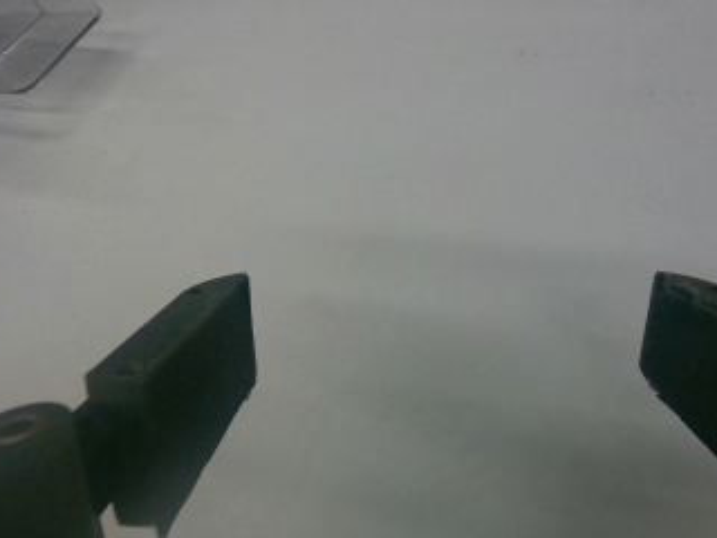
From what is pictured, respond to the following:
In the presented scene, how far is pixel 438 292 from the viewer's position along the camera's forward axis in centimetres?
14.8

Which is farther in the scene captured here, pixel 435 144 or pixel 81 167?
pixel 81 167

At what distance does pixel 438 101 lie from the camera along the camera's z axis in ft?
0.620

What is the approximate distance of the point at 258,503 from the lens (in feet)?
0.427

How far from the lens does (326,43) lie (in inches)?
8.81

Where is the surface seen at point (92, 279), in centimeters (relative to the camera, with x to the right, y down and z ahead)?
(-9.5, 0.4, 18.4)

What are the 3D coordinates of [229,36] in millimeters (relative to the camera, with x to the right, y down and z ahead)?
(-62, -114, 244)

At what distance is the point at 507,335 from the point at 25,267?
17.9cm

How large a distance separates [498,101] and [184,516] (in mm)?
170

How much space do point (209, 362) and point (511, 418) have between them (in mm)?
81

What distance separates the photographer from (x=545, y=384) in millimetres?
127

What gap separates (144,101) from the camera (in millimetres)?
233

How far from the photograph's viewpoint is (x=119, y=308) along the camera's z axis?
0.174 m

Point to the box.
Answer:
(5, 39)

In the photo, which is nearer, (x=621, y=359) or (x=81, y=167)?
(x=621, y=359)

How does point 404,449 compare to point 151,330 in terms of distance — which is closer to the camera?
point 151,330

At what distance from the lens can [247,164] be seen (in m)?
0.195

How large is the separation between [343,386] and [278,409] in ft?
0.065
